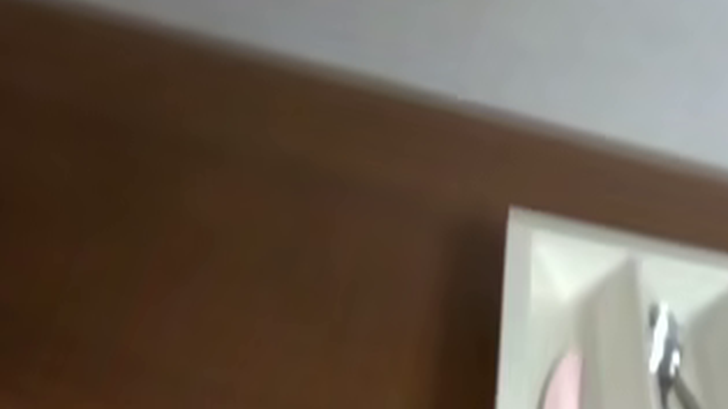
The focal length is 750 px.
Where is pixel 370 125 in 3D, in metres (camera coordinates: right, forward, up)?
(0.008, 0.687, 0.071)

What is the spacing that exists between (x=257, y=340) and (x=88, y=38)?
397 millimetres

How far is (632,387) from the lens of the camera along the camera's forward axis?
0.446 m

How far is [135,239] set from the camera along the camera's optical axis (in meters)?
0.544

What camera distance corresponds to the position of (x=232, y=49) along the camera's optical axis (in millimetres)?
759

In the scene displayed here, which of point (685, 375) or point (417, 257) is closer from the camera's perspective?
point (685, 375)

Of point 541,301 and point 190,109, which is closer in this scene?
point 541,301

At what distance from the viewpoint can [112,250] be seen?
533mm

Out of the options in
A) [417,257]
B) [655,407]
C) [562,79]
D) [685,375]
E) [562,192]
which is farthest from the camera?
[562,79]

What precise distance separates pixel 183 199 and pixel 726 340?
1.339 feet

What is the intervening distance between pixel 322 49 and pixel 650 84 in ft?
1.046

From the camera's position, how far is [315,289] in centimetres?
52.4

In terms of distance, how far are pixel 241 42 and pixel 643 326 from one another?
48.9cm

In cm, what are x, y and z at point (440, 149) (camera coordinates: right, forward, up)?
(7.0, 67.2, 4.9)

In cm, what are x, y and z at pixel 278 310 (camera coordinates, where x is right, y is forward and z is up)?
(-5.5, 50.6, -7.0)

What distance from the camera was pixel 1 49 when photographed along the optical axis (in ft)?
2.313

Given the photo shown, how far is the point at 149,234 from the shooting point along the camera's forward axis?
21.62 inches

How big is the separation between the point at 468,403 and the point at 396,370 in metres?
0.050

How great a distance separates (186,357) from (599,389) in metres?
0.263

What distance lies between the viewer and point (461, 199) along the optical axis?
2.032 feet

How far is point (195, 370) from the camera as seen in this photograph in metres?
0.463

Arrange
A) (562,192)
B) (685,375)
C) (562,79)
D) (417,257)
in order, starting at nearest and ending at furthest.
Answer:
1. (685,375)
2. (417,257)
3. (562,192)
4. (562,79)

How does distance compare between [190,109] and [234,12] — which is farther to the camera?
[234,12]
